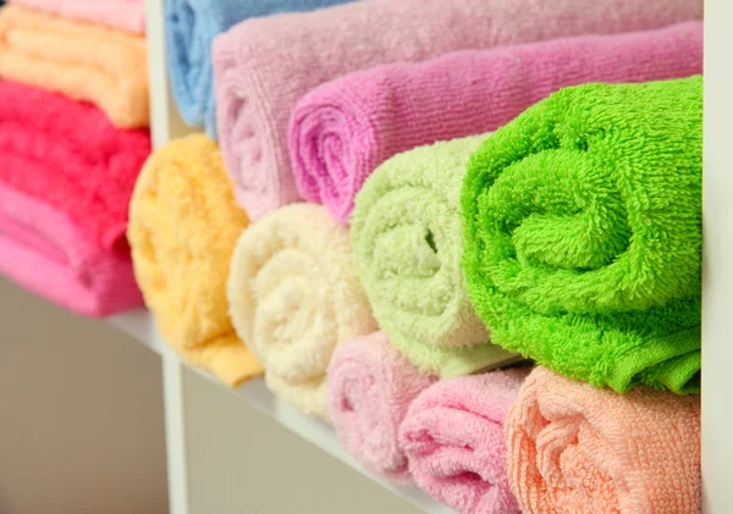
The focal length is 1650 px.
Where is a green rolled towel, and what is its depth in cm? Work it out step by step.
Position in the image: (593, 233)
Edges: (593, 84), (595, 385)
Size in the image = sqrt((595 - 593)**2 + (385 - 84)**2) = 301 px
True size ~ 13.5 cm
Depth = focal length * true size / size in the image = 1650 * 13.5 / 301 = 74.0 cm
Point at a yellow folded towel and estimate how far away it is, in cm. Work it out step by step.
Position in the image: (191, 254)
Edges: (171, 144), (227, 383)
Size in the image = sqrt((227 - 171)**2 + (383 - 144)**2) = 245 px
True size ~ 15.6 cm
Depth = focal length * true size / size in the image = 1650 * 15.6 / 245 = 105.1 cm
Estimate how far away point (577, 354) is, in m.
0.751
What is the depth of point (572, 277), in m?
0.754
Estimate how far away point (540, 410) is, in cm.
78.0
